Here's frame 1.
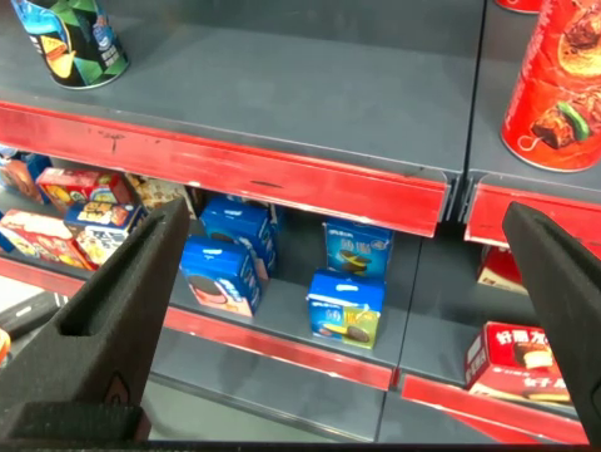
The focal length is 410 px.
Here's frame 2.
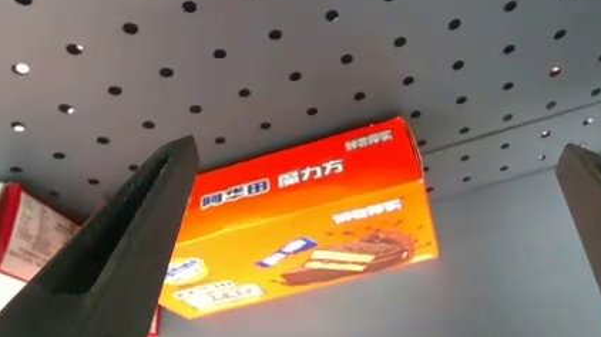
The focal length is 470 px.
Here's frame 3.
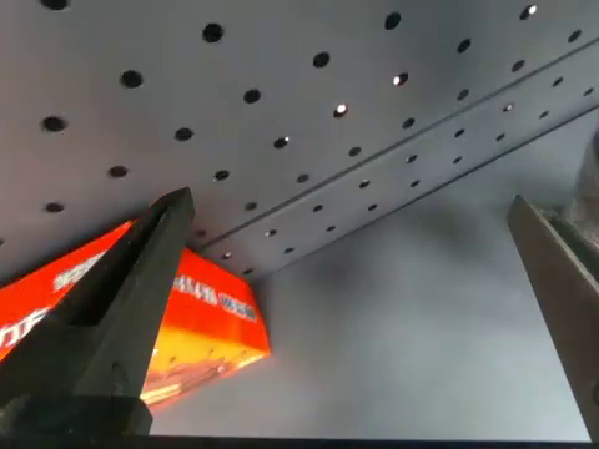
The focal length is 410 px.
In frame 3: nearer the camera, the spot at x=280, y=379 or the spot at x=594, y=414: the spot at x=594, y=414
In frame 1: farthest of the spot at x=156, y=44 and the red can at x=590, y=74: the spot at x=156, y=44
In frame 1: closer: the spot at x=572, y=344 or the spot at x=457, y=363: the spot at x=572, y=344
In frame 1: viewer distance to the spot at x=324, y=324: 59.0 cm
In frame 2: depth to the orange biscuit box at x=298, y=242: 25.0 cm
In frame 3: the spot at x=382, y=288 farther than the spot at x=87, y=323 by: 12.1 cm
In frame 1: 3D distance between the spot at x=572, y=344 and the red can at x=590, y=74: 19.1 cm
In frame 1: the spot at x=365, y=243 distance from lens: 59.1 cm
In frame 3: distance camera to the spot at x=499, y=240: 20.1 cm
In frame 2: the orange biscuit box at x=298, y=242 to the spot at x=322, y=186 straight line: 3.8 cm
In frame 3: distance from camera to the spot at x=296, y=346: 20.5 cm
